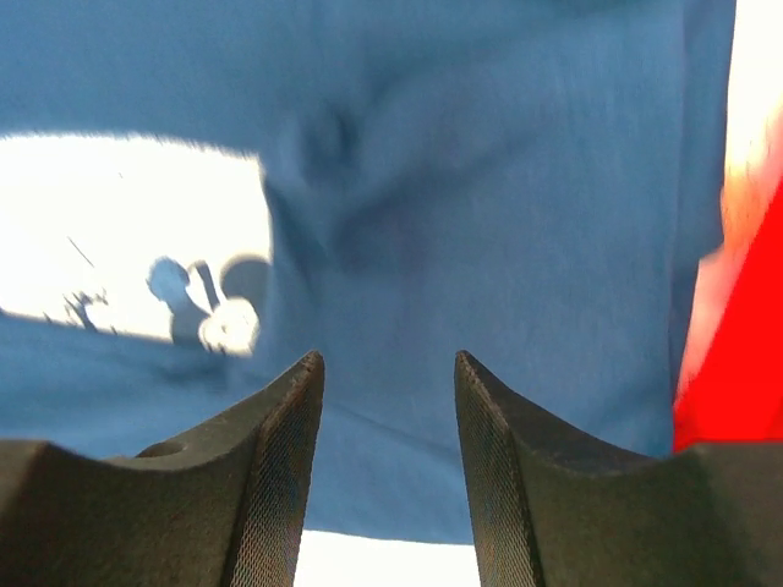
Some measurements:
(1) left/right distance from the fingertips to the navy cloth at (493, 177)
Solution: right: 0.042 m
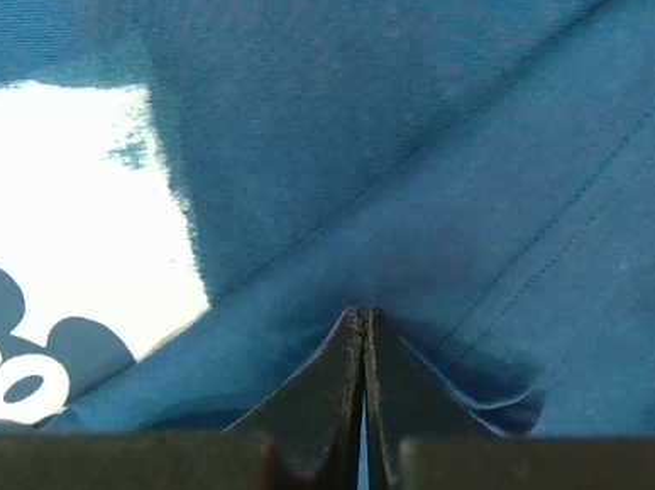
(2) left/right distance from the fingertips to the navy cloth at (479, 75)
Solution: right: 0.025 m
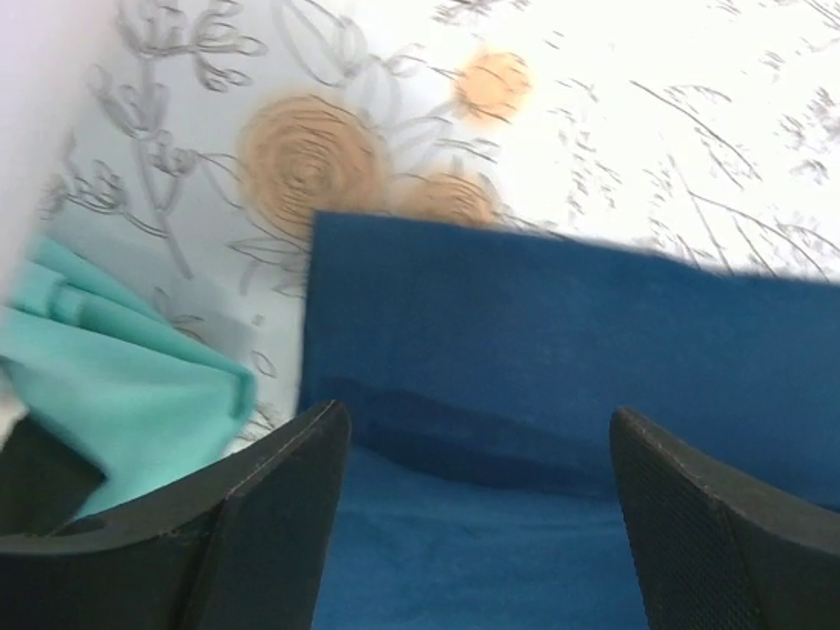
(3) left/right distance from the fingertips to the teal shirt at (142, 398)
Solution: left: 0.088 m
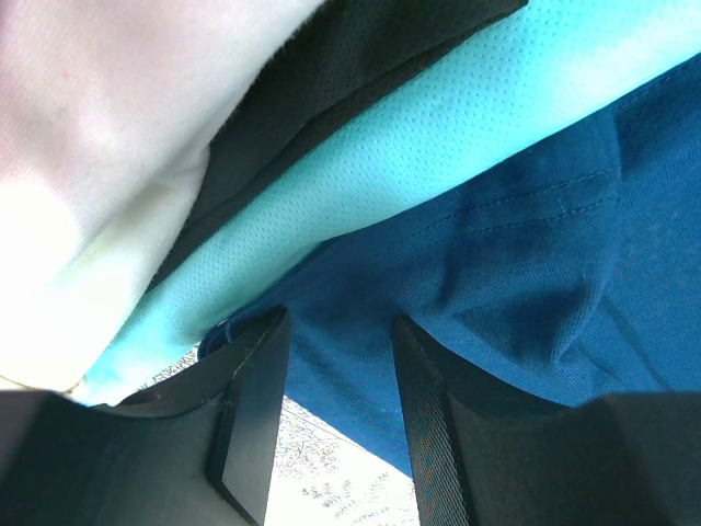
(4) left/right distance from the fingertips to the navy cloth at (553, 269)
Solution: right: 0.062 m
